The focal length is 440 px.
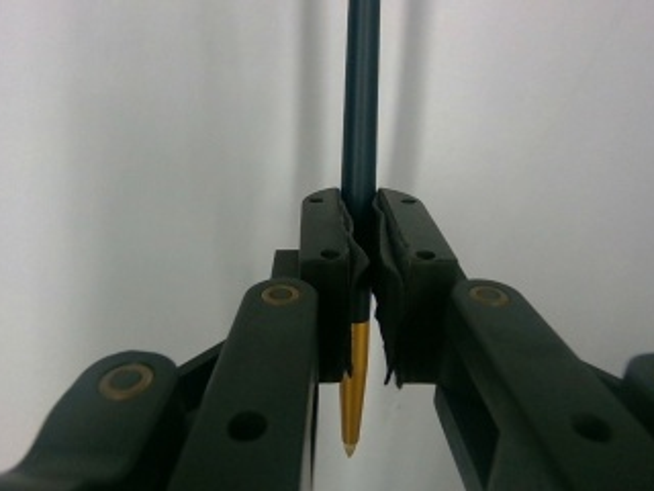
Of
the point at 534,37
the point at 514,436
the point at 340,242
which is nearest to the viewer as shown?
the point at 514,436

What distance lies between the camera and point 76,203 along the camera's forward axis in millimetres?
135

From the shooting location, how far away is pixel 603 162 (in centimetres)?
13.0

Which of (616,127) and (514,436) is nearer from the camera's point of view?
(514,436)

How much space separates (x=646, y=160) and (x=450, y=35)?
0.227 feet

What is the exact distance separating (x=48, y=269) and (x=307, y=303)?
109 mm

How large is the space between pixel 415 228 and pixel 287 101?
0.062m

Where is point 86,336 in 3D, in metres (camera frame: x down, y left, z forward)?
(0.030, 0.079, 0.145)

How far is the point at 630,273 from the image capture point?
138 millimetres

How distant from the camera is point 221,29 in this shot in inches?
4.87

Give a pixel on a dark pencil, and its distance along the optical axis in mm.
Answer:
(362,154), 97 mm

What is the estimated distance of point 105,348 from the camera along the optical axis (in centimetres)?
14.6

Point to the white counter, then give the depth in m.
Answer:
(99, 154), 0.132 m

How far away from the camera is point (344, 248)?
8.3 centimetres

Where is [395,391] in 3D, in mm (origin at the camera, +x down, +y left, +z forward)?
(49, -23, 147)

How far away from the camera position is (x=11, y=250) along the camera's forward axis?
0.456 feet

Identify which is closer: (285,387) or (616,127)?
(285,387)

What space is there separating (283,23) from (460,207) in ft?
0.242

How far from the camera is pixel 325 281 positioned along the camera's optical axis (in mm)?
80
